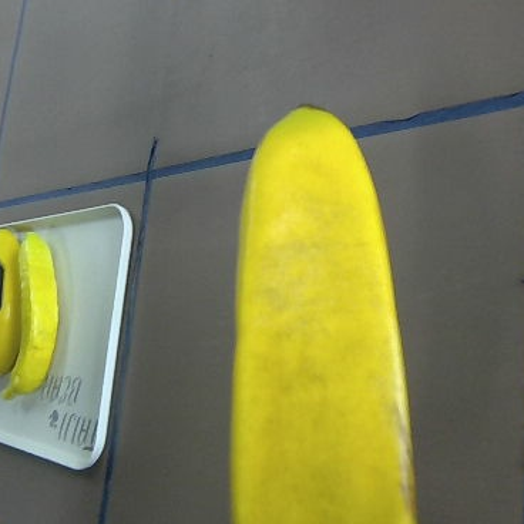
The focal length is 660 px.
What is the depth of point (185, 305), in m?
0.592
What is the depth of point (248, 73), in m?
0.595
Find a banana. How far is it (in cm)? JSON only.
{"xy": [36, 261], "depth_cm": 76.3}
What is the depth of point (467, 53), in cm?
43.5
